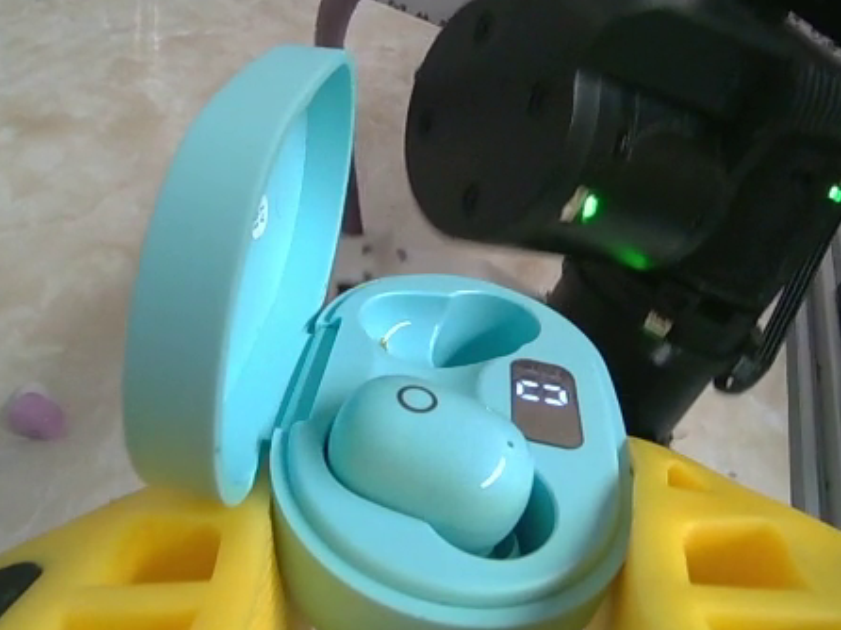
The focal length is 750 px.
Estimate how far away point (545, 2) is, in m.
0.148
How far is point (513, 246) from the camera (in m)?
0.155
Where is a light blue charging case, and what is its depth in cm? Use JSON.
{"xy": [253, 331], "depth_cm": 8.6}
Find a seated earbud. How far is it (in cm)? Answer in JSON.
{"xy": [415, 447], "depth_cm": 7.1}
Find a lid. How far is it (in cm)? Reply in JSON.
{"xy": [240, 242], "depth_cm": 5.6}
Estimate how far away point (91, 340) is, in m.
0.350
